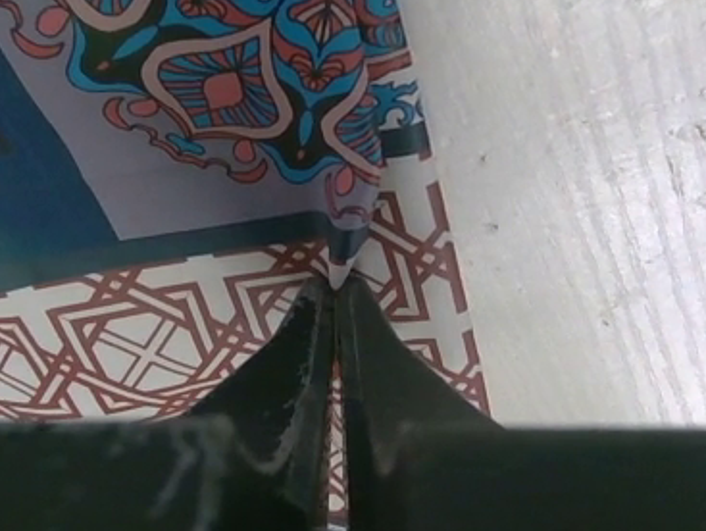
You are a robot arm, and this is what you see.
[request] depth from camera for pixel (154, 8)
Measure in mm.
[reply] 109 mm
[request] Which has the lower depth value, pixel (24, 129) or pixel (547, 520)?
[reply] pixel (547, 520)
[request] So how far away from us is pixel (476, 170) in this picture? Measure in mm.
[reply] 131 mm
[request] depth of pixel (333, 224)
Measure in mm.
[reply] 136 mm
